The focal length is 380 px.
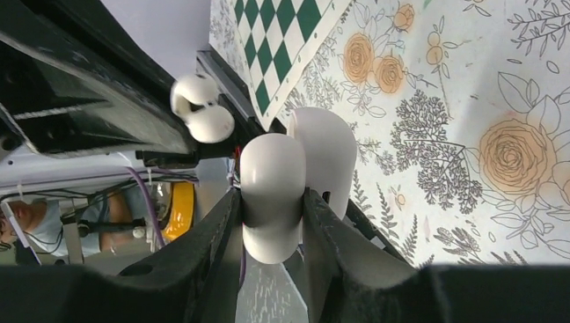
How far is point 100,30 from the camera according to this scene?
148 mm

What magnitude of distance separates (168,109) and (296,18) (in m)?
0.277

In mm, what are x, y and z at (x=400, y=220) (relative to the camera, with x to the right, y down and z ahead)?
(84, 43, 280)

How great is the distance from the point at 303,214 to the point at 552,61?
0.140 m

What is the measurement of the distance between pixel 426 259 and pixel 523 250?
0.072 m

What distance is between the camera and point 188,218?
3.190ft

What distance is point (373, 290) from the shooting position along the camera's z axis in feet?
0.141

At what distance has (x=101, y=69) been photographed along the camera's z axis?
0.463ft

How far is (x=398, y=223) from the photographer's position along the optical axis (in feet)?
0.927

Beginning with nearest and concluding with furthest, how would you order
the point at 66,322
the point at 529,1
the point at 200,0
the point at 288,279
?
the point at 66,322 < the point at 529,1 < the point at 288,279 < the point at 200,0

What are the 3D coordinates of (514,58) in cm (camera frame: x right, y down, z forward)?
(11.5, -5.2, 19.1)

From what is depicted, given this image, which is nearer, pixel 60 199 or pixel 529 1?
pixel 529 1

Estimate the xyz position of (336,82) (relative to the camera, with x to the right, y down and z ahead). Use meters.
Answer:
(0.045, -0.070, 0.337)

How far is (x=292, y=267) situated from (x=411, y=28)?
30.2cm

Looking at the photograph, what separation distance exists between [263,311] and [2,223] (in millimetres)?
671

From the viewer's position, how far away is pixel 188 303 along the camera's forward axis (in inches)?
2.18

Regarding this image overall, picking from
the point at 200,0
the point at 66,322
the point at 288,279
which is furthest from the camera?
the point at 200,0

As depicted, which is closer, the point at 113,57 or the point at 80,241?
the point at 113,57

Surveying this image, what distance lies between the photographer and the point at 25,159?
2.476 feet

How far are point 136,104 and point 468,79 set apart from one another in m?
0.178

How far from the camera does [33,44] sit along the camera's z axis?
133 mm

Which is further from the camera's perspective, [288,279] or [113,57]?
[288,279]

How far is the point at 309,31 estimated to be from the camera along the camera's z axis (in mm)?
367
